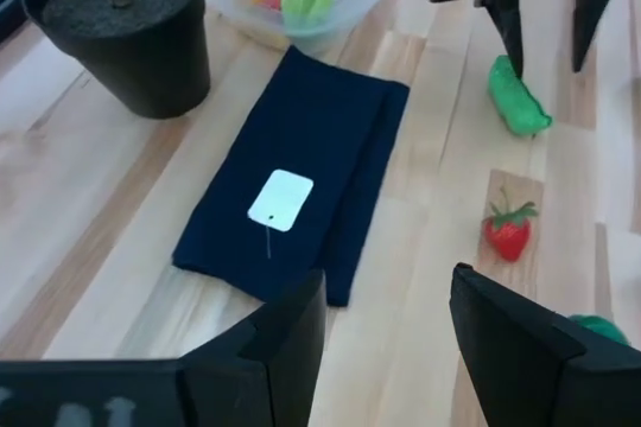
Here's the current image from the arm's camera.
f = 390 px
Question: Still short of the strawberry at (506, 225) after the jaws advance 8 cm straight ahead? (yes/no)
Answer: Yes

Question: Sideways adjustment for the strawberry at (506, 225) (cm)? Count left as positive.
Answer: -10.1

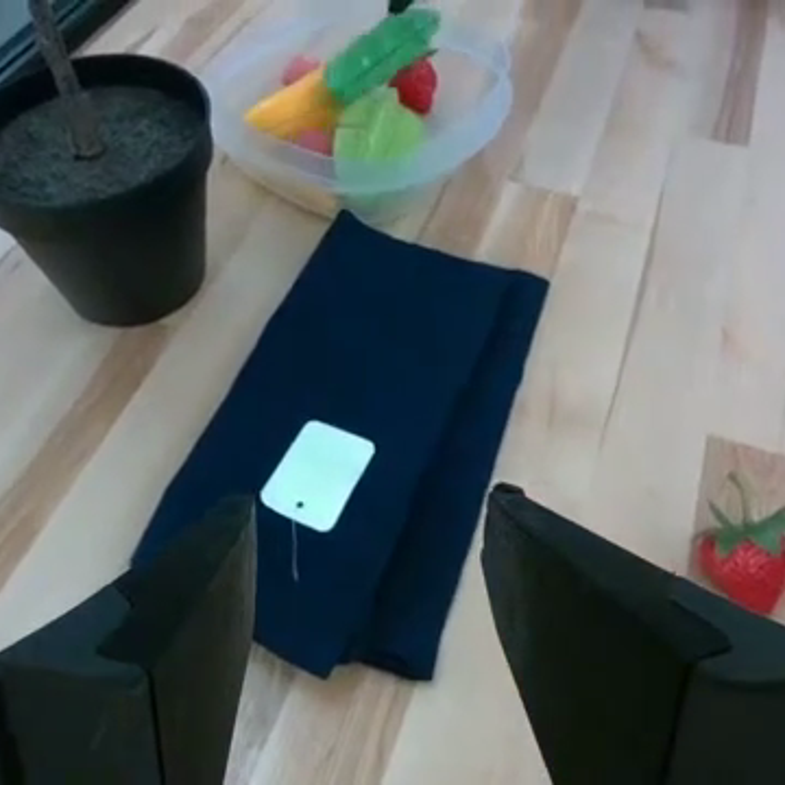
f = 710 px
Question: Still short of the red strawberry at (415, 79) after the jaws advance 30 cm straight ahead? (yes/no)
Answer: Yes

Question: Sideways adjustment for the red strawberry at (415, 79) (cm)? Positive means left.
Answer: -6.4

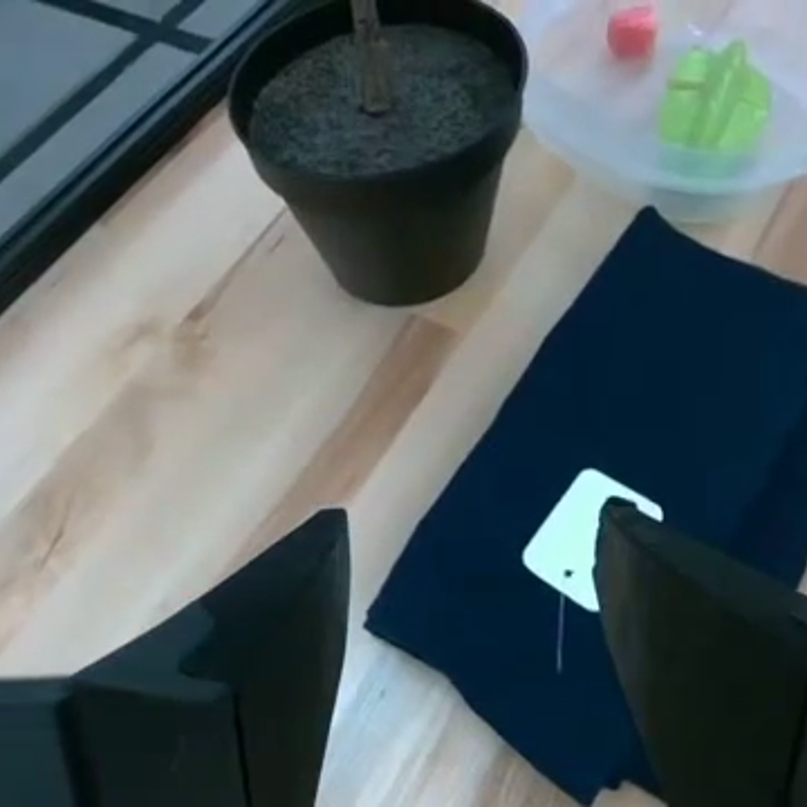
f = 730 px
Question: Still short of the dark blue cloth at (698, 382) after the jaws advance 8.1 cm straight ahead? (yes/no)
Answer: Yes

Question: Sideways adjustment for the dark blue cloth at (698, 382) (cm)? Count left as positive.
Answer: -11.3

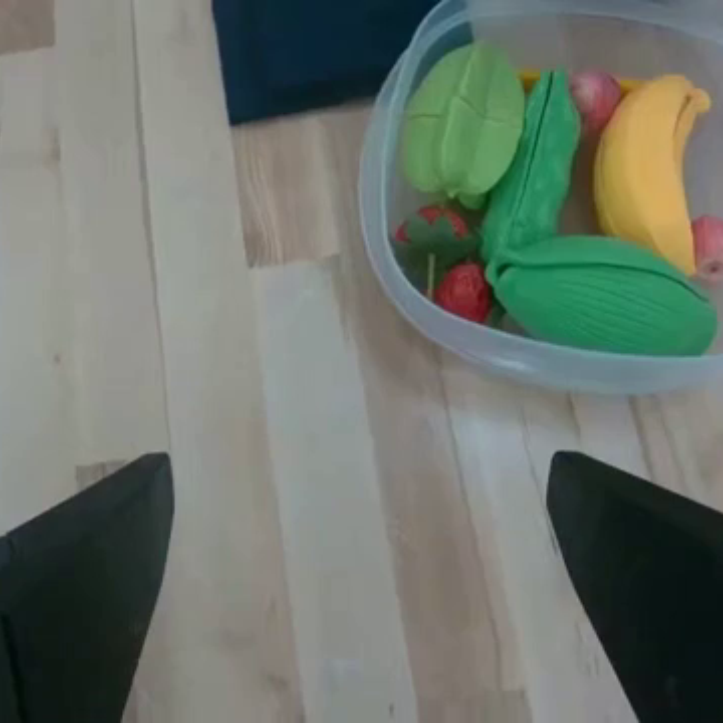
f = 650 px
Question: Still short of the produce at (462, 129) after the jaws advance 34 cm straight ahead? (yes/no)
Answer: No

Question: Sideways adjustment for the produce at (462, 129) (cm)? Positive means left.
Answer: -5.5

